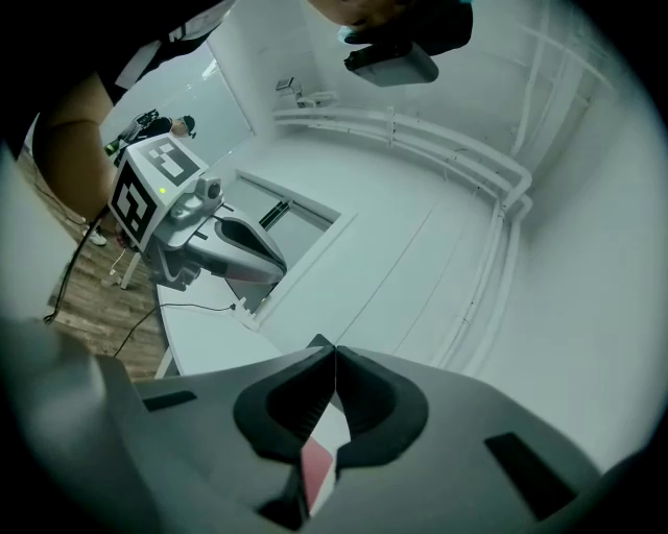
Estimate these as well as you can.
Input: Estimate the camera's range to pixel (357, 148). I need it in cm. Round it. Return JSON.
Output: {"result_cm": 165}
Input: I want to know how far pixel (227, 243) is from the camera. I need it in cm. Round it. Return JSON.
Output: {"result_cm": 14}
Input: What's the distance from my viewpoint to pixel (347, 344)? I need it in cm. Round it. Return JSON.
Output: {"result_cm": 91}
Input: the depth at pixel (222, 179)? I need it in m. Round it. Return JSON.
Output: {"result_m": 2.00}
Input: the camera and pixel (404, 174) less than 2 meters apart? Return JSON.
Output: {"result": true}
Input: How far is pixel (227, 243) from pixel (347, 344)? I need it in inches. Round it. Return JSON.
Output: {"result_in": 37}
